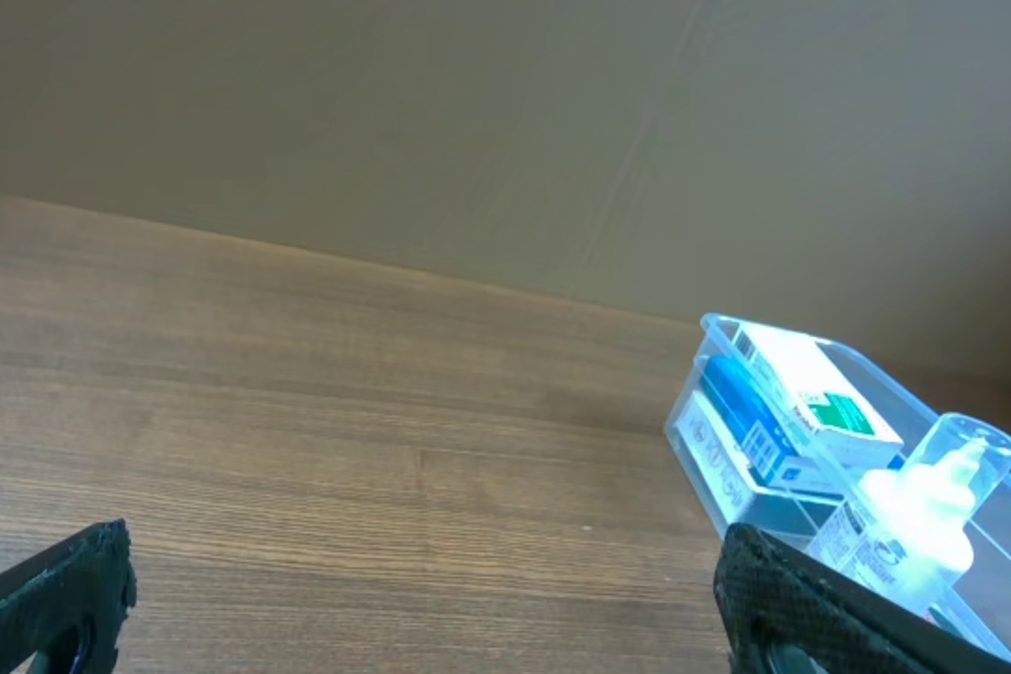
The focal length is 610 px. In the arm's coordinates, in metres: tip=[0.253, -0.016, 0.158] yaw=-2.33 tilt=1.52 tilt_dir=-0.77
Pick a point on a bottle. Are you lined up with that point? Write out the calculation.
Bottle: pixel (890, 540)
Going straight down, the gripper lands: below the picture
Error right in the picture ~ 0.243 m
Error up in the picture ~ 0.133 m
Picture right, in the arm's axes = (cos(yaw), sin(yaw)) = (cos(-2.33), sin(-2.33)) = (-0.688, -0.725)
Picture up, in the arm's axes = (-sin(yaw), cos(yaw)) = (0.725, -0.688)
Move = error right * picture right + error up * picture up = 0.243 * (-0.688, -0.725) + 0.133 * (0.725, -0.688) = (-0.071, -0.268) m
Target = tip + move = (0.253, -0.016) + (-0.071, -0.268) = (0.182, -0.284) m
Distance to move = sqrt((-0.071)**2 + (-0.268)**2) = 0.277 m
Lined up (within 0.02 m)? 0.277 >= 0.02, so no
